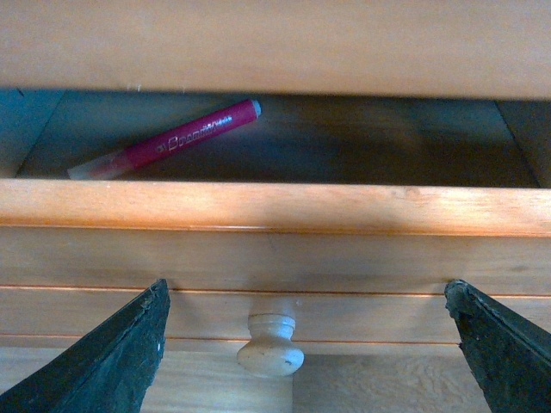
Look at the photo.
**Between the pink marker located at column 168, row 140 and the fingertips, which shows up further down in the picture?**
the fingertips

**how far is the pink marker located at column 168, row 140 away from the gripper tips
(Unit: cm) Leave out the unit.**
15.4

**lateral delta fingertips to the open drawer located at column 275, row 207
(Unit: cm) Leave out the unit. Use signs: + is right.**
-0.8

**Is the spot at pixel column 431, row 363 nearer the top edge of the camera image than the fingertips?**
no

